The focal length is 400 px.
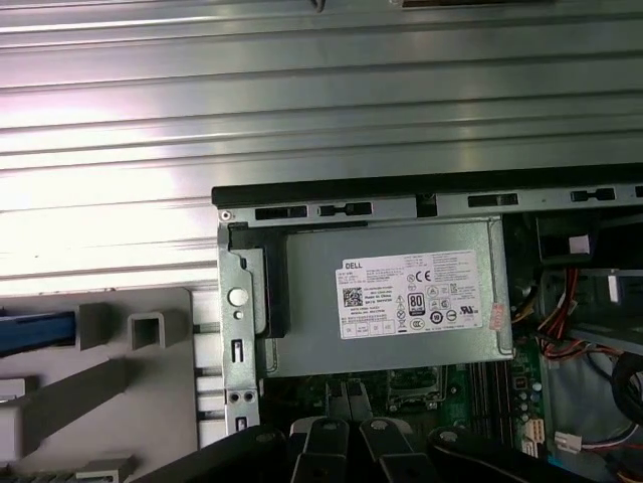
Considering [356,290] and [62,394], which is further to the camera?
[62,394]

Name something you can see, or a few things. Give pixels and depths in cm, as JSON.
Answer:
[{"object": "disk", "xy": [35, 332], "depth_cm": 28.2}, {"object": "ribbed metal table", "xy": [301, 131], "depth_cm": 38.1}, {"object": "grey fixture", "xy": [152, 422], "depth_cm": 35.5}]

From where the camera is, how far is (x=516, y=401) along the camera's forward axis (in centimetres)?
34.5

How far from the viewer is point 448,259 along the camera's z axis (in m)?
0.21

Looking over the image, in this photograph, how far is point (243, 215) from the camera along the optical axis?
0.20 m

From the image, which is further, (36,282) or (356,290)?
(36,282)

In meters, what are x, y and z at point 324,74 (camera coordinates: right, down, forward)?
(0.002, -0.167, 0.385)

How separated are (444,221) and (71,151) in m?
0.35

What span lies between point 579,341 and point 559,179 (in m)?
0.20

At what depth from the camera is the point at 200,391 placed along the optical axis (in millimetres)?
363

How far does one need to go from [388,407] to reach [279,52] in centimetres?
34.5

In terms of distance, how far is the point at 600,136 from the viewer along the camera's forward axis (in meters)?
0.39

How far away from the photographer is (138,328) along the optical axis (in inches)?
12.87

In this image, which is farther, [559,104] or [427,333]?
[559,104]

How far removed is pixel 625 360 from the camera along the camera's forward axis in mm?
303

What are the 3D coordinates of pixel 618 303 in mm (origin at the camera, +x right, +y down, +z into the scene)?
(273, 52, 362)

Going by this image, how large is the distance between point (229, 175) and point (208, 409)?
217mm

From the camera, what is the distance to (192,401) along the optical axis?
357 millimetres
